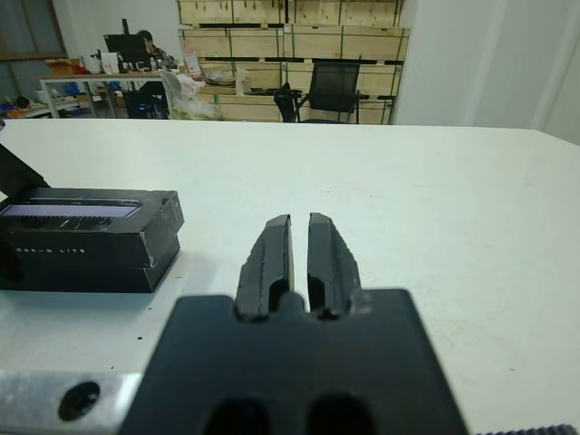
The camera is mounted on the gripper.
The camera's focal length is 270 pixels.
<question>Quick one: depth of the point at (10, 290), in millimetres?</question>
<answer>Roughly 168 mm from the viewpoint.</answer>
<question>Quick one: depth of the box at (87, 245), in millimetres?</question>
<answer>I'd say 150 mm.</answer>
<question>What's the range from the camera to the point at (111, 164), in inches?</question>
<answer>Around 14.9 in.</answer>
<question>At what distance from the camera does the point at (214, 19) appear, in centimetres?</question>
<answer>The camera is 256.3 cm from the point at (214, 19).</answer>
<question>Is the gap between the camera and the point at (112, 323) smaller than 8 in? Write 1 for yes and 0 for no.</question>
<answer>1</answer>
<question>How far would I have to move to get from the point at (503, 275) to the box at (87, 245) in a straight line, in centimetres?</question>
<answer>About 27.0 cm, straight-line.</answer>
